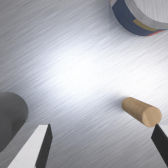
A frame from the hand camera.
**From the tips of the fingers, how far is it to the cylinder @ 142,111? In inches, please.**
1.8 inches

